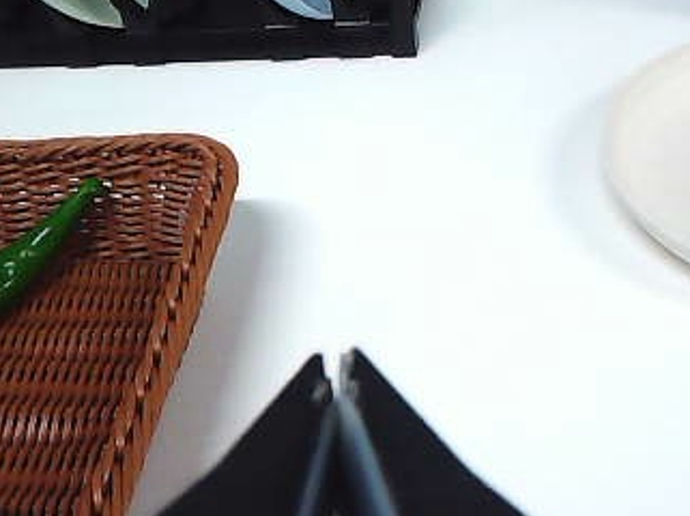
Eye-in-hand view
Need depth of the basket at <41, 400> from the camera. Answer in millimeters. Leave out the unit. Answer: 416
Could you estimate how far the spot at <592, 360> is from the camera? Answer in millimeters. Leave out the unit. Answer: 409
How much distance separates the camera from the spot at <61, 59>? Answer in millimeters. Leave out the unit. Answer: 654
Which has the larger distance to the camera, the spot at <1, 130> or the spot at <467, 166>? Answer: spot at <1, 130>
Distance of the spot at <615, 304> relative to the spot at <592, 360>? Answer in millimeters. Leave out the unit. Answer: 34
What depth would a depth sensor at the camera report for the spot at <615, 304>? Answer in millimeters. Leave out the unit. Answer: 429
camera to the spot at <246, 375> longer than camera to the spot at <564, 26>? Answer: no
